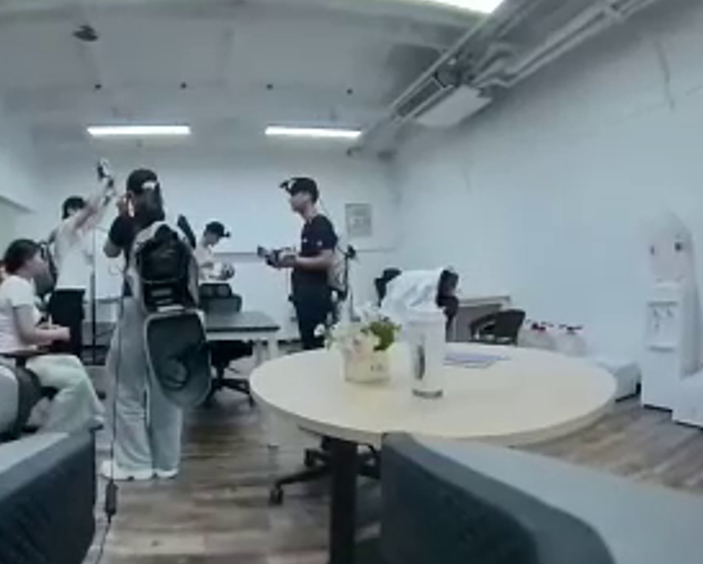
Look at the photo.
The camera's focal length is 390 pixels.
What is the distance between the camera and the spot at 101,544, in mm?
1187 mm
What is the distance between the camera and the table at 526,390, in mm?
958 mm
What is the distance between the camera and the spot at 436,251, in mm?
5783 mm
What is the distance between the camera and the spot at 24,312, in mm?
1655 mm
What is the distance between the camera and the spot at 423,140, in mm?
5892 mm
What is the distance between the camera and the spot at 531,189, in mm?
4123 mm
